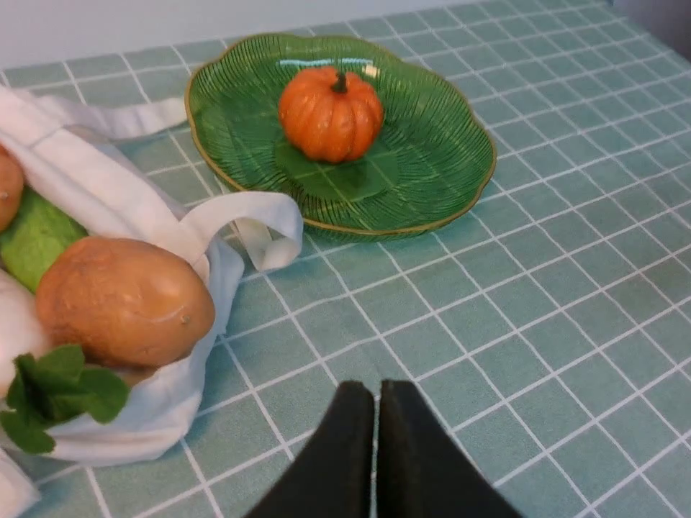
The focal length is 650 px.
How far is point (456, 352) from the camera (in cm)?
43.7
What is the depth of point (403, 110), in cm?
59.5
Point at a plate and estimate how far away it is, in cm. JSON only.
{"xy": [389, 195], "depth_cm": 53.0}
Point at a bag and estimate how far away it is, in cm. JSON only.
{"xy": [57, 134], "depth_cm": 37.2}
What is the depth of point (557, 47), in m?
0.774
